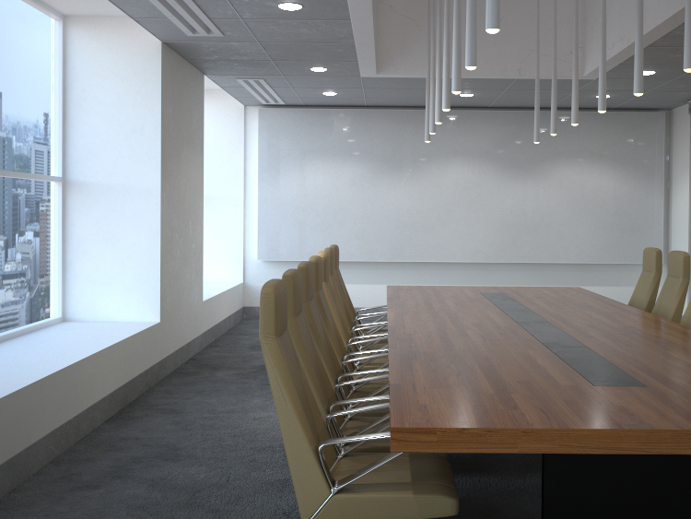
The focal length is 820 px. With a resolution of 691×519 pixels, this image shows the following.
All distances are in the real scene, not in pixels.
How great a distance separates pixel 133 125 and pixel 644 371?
19.6 feet

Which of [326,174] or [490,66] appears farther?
[326,174]

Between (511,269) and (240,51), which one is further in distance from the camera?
(511,269)

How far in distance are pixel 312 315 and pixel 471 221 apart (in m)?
8.05

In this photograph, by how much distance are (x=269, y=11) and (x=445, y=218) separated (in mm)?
6666

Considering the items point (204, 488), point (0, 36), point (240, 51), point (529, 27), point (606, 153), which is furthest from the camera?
point (606, 153)

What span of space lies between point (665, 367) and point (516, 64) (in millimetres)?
6340

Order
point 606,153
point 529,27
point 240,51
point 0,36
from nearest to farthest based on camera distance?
point 0,36 < point 240,51 < point 529,27 < point 606,153

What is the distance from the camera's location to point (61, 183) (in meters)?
8.55

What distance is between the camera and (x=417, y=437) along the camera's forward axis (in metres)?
3.26

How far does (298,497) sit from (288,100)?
955 cm

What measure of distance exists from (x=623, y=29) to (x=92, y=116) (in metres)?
5.59

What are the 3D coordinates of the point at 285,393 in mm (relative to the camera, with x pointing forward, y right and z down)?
(3879, -280, 625)

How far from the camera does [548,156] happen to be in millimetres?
13048

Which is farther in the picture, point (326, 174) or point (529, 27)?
point (326, 174)

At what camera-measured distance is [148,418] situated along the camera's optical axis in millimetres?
7035

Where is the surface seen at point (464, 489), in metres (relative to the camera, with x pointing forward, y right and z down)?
(5.20, 0.76, 1.46)

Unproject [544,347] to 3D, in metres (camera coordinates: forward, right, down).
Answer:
(5.18, 1.27, 0.57)

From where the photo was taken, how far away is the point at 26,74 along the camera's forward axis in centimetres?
774

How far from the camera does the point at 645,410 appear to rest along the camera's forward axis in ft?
11.5

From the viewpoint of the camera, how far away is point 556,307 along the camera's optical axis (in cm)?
747

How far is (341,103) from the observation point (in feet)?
42.6

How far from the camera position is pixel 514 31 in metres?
10.0
